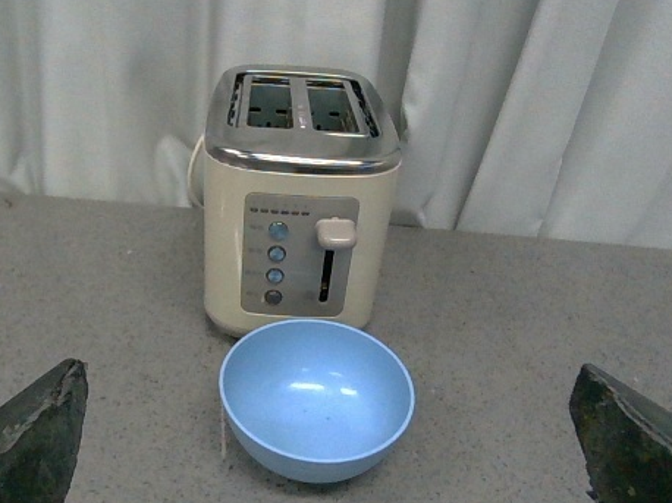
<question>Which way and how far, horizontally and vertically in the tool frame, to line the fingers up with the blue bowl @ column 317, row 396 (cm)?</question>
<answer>2.8 centimetres to the right / 24.8 centimetres down</answer>
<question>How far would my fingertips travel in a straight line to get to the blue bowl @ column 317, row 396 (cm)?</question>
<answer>About 36.9 centimetres</answer>
